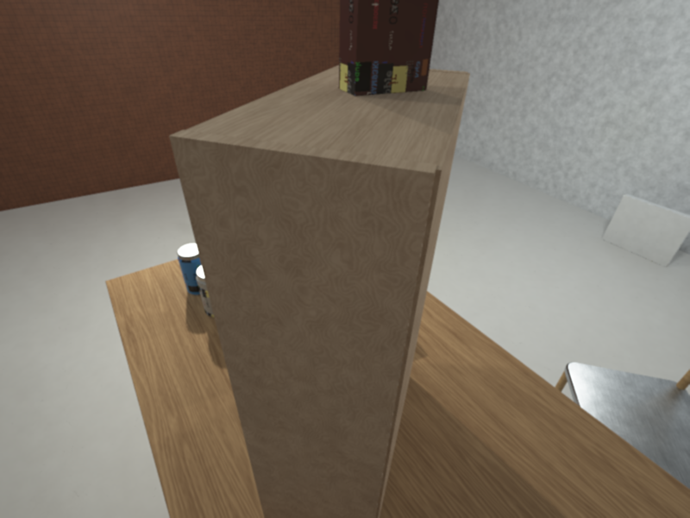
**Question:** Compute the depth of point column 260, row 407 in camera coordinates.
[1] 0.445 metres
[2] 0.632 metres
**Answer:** [1]

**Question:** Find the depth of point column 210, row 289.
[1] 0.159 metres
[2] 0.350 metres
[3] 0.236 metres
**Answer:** [2]

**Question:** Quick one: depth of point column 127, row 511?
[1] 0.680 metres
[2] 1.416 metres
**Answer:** [2]

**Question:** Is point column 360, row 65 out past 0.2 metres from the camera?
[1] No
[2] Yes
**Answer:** [2]

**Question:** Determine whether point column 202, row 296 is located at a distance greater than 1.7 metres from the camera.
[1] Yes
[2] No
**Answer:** [2]

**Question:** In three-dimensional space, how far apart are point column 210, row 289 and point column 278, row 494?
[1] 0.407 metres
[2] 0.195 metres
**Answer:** [1]

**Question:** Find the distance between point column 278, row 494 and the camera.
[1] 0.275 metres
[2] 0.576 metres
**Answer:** [2]

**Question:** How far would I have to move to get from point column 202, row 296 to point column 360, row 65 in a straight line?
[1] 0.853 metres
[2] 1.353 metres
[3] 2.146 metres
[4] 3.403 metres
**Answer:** [1]

